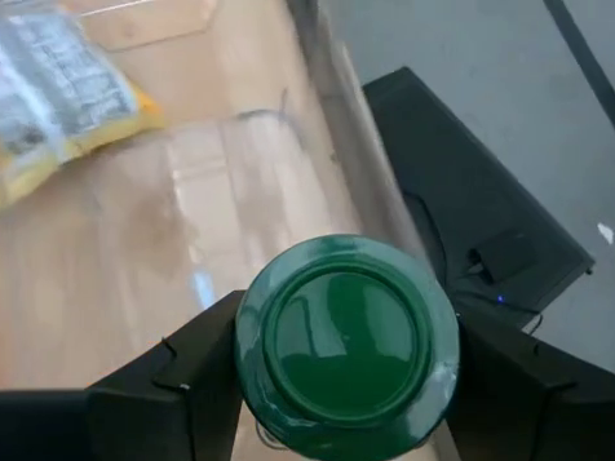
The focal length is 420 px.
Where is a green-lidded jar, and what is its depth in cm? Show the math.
Location: (349, 344)
Opposite edges: (235, 349), (459, 349)
Size in the image = 459 - 235 = 224 px
Real size ≈ 4.3 cm
Distance from the camera = focal length × real size / size in the image = 420 × 4.3 / 224 = 8.1 cm
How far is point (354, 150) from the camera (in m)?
0.283
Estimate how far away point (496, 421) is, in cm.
7.0
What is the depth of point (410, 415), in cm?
7.6
